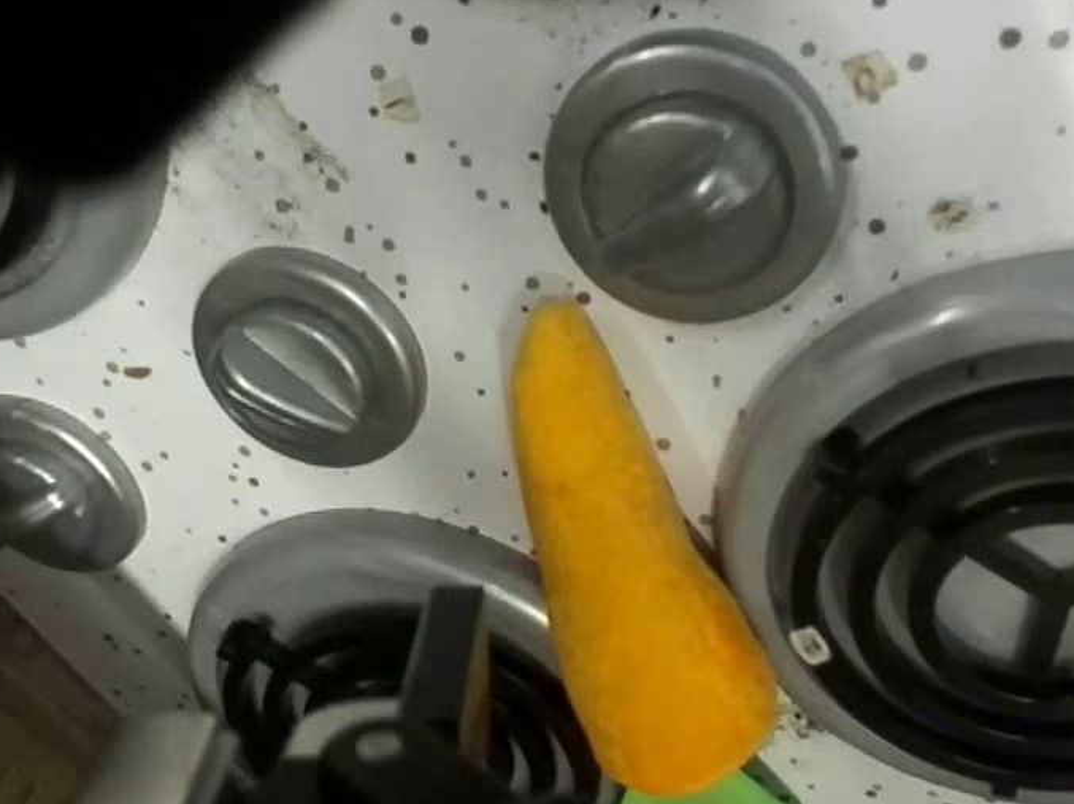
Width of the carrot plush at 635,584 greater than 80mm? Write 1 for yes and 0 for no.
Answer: 0
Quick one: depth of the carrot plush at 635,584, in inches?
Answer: Depth: 9.3in.
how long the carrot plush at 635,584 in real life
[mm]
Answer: It comes to about 97mm.
